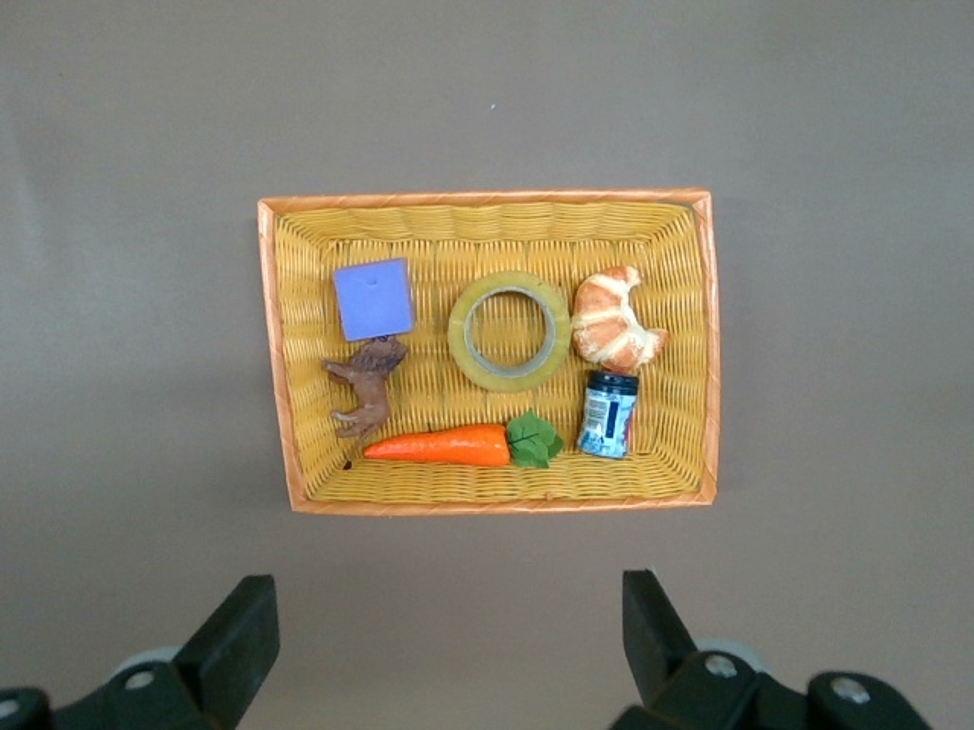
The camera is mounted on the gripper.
between the yellow tray located at (556, 234) and the tape, the smaller one irl is the tape.
The way the yellow tray located at (556, 234) must go, vertically in the frame, to land at the tape is down.
